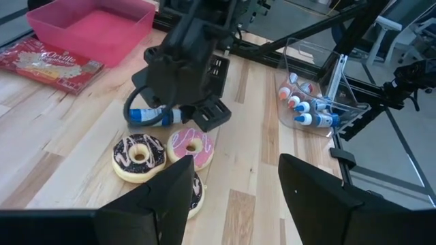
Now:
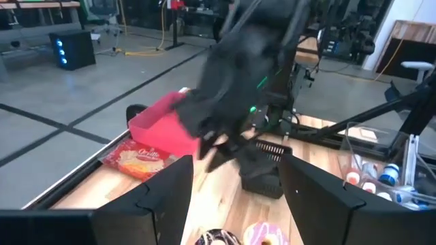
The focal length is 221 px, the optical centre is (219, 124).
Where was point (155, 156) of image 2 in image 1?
[70, 61]
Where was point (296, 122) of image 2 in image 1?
[238, 37]
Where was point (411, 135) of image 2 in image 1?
[342, 55]
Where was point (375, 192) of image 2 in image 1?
[298, 103]
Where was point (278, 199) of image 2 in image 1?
hidden
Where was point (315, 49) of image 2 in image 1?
out of view
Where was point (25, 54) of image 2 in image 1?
out of view
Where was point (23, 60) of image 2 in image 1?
out of view
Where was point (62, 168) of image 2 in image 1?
out of view
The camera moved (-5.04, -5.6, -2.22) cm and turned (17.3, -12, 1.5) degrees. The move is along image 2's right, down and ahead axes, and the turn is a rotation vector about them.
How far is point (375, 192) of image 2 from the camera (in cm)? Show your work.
In image 1: (298, 103)
Lens distortion: small
Corrected for the turn = (298, 103) rotated by (-17.3, 12, -1.5) degrees = (358, 169)
Shift in y = 169 - 192 = -23 px
Pixels from centre = 169 - 124 = 45 px
Depth = (focal length × move down - pixels from centre × move ahead) / shift = (221 × (-5.6) - 45 × (-2.22)) / (-23) = (-1237.6 - (-99.9)) / (-23) = -1137.7 / (-23) = 49.5 cm
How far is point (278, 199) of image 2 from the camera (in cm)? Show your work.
In image 1: hidden, so can't triangulate
Depth by eye ≈ 49.8 cm
